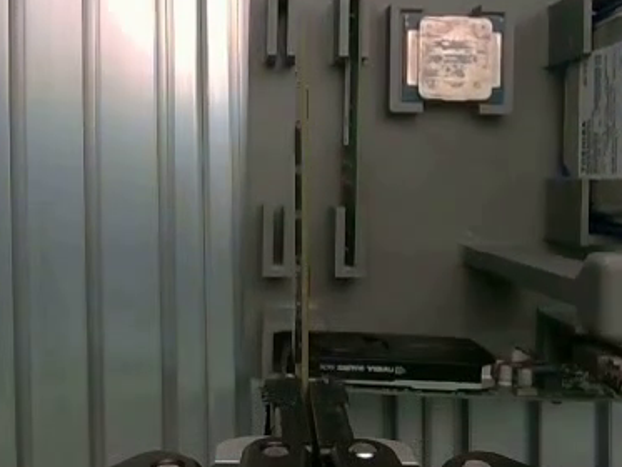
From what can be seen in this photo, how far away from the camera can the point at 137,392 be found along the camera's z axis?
1.166 feet

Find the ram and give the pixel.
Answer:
[304,205]

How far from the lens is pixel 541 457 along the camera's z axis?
38.1 cm

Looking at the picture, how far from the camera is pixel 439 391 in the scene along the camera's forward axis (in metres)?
0.29

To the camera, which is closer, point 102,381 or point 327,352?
point 327,352

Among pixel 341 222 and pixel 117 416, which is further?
pixel 117 416

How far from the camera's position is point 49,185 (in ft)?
1.12

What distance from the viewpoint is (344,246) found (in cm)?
33.6

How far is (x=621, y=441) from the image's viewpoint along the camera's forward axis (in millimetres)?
384

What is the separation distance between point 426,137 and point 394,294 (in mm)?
85

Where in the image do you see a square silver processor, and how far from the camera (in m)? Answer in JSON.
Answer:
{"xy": [456, 55], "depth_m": 0.337}

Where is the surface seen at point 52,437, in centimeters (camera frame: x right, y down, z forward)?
(-13.9, 11.0, 35.3)

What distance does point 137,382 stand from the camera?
1.165 ft

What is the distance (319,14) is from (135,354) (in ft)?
0.68

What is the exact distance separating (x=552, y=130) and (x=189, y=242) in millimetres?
205

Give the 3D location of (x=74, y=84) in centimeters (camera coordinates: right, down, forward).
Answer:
(-12.7, -8.0, 34.0)

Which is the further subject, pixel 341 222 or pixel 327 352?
pixel 341 222

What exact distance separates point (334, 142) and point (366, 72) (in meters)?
0.04

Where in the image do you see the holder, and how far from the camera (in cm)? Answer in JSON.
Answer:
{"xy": [402, 205], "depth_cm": 35.3}

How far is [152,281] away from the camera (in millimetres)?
351
